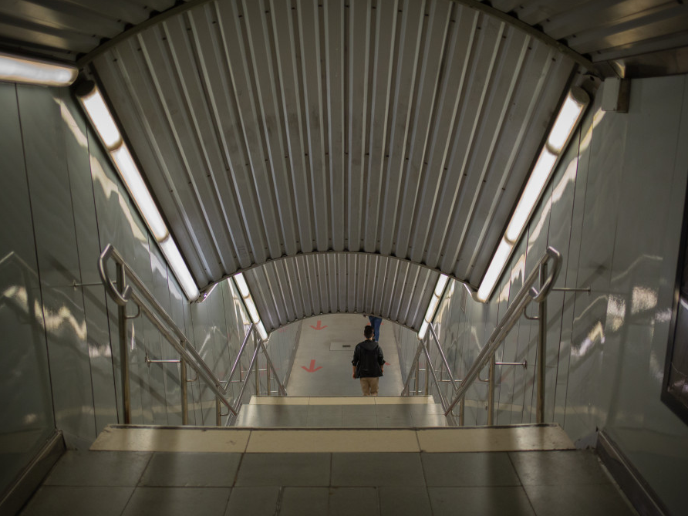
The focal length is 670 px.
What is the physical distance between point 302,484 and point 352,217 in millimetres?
4168

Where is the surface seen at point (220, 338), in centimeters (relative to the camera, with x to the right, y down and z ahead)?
(-159, 104, 870)

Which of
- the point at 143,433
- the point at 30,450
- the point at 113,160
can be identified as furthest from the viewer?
the point at 113,160

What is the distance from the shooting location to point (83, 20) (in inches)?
125

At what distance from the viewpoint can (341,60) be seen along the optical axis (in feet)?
15.4

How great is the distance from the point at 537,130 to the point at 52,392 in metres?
3.30

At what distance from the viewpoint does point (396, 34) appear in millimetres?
4473

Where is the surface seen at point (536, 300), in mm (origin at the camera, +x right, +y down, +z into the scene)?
(950, 209, 3313)

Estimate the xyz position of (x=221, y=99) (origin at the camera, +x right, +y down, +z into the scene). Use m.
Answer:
(-0.89, -1.16, 4.95)

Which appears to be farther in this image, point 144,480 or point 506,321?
point 506,321

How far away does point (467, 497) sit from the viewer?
9.18 feet

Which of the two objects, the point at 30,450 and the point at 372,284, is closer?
the point at 30,450

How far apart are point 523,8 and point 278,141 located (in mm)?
2622

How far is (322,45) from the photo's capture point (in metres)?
4.60

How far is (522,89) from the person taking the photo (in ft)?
14.2

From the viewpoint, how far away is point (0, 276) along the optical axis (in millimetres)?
2613

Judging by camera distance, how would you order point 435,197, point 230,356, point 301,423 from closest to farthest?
1. point 435,197
2. point 301,423
3. point 230,356

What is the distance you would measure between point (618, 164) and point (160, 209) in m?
3.82

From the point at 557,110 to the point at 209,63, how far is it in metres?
2.34

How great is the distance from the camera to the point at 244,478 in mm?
2967

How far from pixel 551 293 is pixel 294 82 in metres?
2.34

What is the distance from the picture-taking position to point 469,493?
2830mm

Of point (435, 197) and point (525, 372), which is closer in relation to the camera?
point (525, 372)
